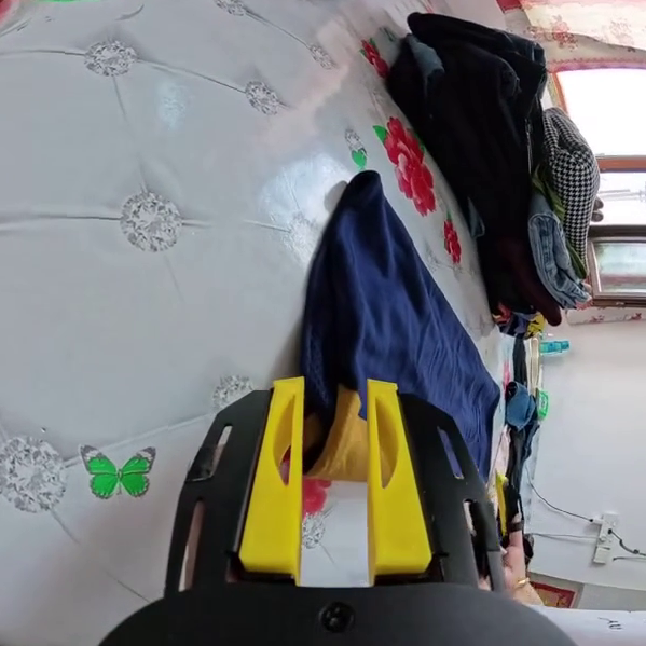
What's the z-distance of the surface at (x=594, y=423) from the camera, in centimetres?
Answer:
Around 131.8 centimetres
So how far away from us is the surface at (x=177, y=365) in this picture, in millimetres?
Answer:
Around 143 millimetres
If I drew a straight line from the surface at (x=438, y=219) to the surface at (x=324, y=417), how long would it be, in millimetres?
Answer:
Around 358 millimetres
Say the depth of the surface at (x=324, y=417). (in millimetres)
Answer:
Around 192 millimetres
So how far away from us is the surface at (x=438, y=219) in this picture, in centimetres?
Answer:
Around 42.2 centimetres
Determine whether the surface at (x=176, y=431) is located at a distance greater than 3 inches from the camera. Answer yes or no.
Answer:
Yes
